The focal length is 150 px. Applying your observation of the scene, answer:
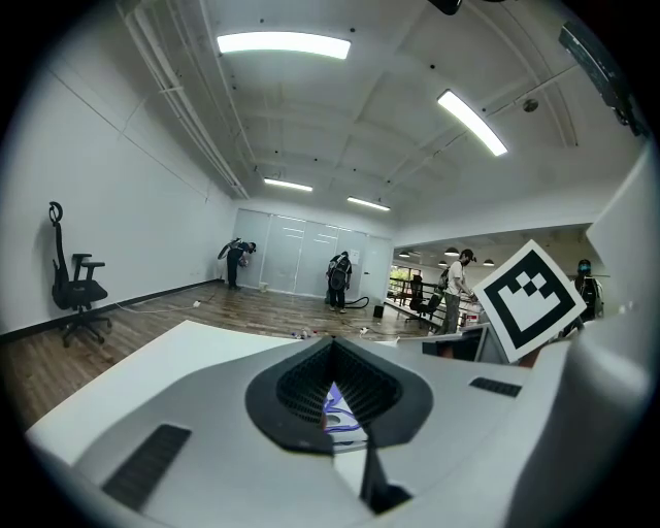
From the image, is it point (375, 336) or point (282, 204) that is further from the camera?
point (282, 204)

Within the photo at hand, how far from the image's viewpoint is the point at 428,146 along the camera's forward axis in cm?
240.5

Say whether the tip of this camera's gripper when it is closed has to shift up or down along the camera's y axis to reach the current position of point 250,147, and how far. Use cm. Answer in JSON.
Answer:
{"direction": "up", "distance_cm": 219.5}

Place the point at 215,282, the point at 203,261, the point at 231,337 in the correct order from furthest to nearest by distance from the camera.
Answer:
the point at 215,282 > the point at 203,261 > the point at 231,337

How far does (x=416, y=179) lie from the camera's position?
3501 mm

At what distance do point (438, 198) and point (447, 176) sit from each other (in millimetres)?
588

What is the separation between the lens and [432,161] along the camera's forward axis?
2.71 meters

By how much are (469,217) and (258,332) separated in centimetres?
432.1

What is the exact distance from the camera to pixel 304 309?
3.27 meters

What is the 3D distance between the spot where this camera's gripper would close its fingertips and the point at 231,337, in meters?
0.50

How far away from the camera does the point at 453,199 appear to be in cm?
294.5

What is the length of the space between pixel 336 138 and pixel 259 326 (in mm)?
3829

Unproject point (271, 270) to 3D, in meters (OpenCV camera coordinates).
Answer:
(-1.696, 0.205, 4.383)

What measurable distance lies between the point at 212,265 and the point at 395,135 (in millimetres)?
5249

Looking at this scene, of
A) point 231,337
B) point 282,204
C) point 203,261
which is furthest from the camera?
point 282,204

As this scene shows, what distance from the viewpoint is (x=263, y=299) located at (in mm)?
3382

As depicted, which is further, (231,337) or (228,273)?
(228,273)

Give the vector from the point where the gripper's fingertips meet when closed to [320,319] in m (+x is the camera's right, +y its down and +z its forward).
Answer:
(-0.193, 0.996, 2.735)

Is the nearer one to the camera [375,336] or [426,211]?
[375,336]

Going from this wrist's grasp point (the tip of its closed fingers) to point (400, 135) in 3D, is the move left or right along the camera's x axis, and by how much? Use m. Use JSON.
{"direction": "right", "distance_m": 1.355}

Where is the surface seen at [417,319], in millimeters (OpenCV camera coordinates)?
(2185, 1396, 3504)

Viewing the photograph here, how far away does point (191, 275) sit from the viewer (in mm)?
2767

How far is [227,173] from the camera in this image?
9.411 feet

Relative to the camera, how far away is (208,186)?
2.88 m

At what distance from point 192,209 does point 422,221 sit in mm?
5621

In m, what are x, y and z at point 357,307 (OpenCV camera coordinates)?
(0.761, 1.234, 4.223)

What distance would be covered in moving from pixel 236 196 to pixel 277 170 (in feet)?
5.07
